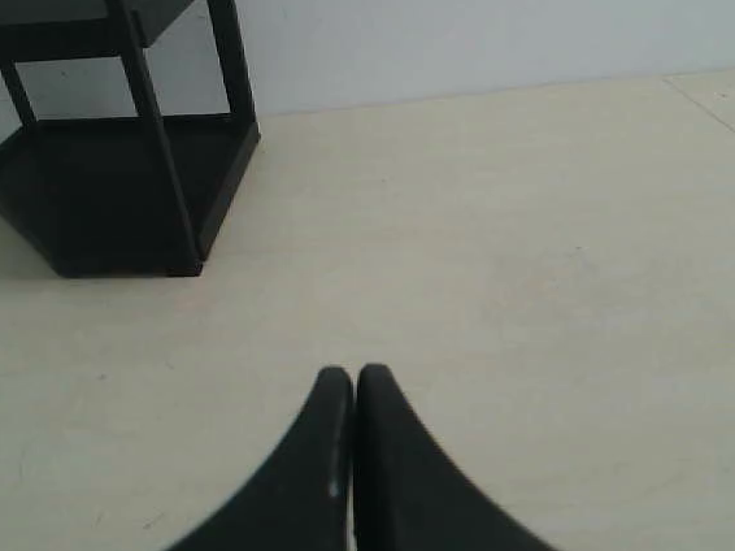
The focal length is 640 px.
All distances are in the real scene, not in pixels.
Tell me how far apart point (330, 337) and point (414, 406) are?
7.4 centimetres

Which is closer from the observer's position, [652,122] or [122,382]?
[122,382]

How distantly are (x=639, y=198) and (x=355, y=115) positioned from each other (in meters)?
0.292

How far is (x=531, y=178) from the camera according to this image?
0.521m

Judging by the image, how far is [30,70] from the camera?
24.26 inches

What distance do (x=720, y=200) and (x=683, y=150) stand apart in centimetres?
8.0

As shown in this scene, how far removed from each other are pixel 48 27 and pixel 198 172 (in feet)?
0.678

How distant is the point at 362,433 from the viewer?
0.311 ft

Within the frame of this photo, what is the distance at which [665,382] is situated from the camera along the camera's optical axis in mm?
347

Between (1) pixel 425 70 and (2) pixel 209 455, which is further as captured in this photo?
(1) pixel 425 70

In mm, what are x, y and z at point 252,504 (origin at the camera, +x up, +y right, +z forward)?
(-26, -13, 74)

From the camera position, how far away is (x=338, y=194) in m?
0.526

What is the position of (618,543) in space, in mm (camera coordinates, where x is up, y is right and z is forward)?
(-113, 106, 281)

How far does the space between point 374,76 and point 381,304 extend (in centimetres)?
32.0

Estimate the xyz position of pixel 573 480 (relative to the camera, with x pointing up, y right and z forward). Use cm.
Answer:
(-9.4, 9.5, 30.5)

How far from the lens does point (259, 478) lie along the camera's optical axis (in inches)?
3.14

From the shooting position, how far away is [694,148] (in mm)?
539

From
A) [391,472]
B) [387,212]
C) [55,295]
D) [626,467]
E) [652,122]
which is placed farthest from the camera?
[652,122]

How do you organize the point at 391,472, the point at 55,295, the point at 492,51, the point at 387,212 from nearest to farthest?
the point at 391,472, the point at 55,295, the point at 387,212, the point at 492,51

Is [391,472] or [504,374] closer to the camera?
[391,472]

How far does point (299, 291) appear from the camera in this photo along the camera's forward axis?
1.408 ft

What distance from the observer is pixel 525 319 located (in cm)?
39.2

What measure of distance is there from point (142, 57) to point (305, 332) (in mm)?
186
